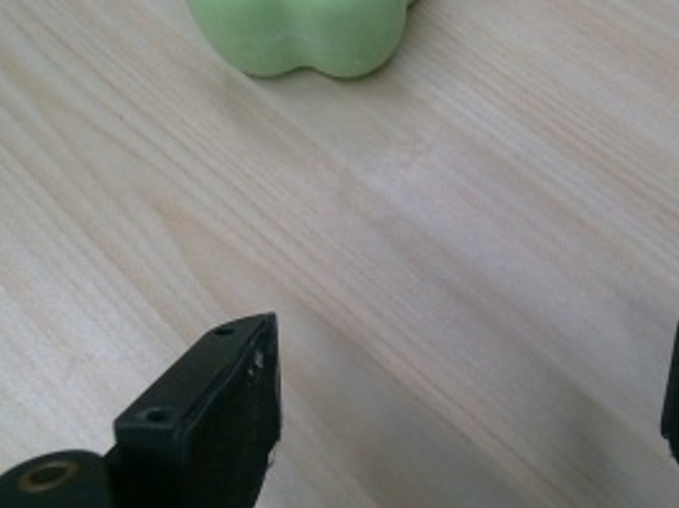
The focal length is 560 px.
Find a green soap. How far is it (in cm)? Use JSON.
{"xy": [305, 31], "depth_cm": 13.0}
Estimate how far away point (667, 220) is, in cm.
13.9
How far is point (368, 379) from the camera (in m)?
0.130
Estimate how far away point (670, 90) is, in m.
0.147
